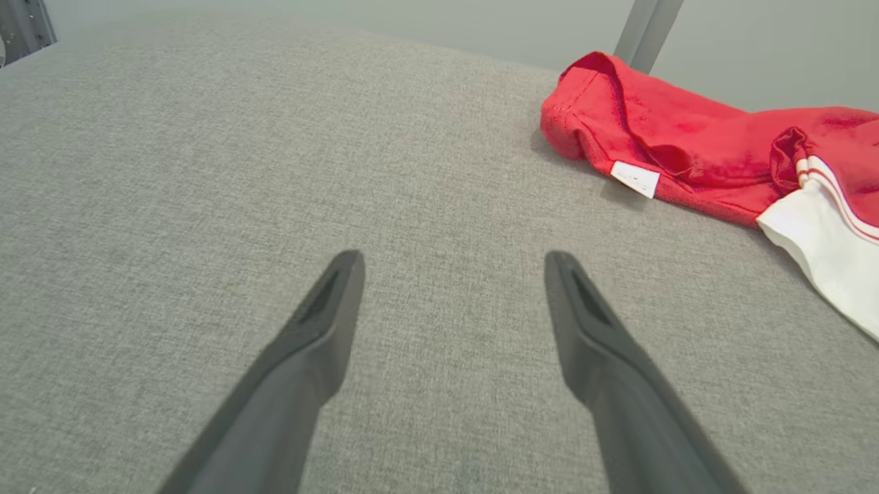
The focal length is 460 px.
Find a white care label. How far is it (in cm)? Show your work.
Pixel: (627, 173)
Edge pixels: (611, 172), (655, 185)
Apparent span = sqrt((655 - 611)^2 + (185 - 172)^2) = 46 px
True span ≈ 2.5 cm
Depth = focal length * true span / apparent span = 460 * 2.5 / 46 = 25.0 cm
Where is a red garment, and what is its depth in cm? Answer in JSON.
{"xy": [726, 154], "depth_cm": 27.2}
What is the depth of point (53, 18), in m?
0.762
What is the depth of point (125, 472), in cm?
13.5
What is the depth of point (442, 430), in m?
0.156
